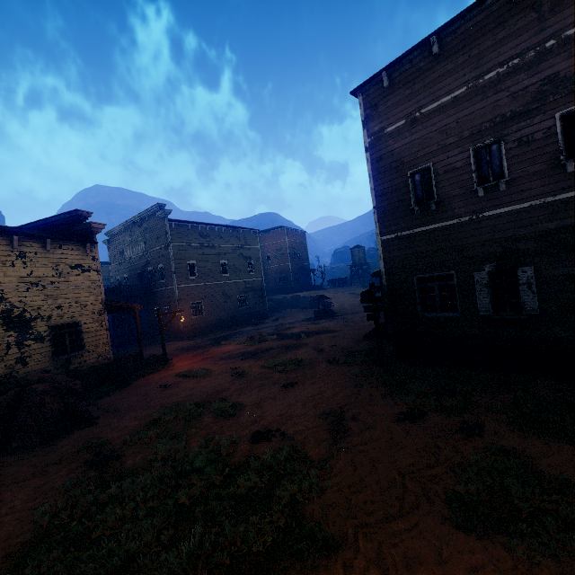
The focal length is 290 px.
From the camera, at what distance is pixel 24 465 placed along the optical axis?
7.42 metres

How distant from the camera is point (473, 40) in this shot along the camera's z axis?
8758mm

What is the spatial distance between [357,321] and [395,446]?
17902 mm

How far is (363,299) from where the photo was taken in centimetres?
1154

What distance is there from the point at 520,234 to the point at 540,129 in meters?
2.80

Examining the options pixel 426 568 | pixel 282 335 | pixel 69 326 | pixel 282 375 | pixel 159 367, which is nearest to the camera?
pixel 426 568

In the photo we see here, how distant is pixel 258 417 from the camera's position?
840 centimetres

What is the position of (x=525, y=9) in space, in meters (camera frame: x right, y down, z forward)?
(6.48, -7.59, 7.84)

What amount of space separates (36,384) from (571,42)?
59.0 ft

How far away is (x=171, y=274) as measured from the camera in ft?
88.4

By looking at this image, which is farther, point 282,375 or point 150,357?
point 150,357

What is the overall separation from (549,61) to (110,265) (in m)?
39.8

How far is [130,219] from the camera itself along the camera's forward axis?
3033 cm

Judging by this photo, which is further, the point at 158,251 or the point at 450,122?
the point at 158,251

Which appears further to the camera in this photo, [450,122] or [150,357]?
[150,357]

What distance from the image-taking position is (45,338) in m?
12.1

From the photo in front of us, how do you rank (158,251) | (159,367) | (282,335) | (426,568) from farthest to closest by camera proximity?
(158,251)
(282,335)
(159,367)
(426,568)

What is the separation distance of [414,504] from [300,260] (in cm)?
4794

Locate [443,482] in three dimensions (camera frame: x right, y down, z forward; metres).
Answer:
(2.56, 3.20, 4.73)

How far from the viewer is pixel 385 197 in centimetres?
1135

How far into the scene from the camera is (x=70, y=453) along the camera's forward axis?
7738 millimetres

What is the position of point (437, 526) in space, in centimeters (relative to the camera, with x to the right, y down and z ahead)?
(208, 332, 400)

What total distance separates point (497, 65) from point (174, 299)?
26073 millimetres
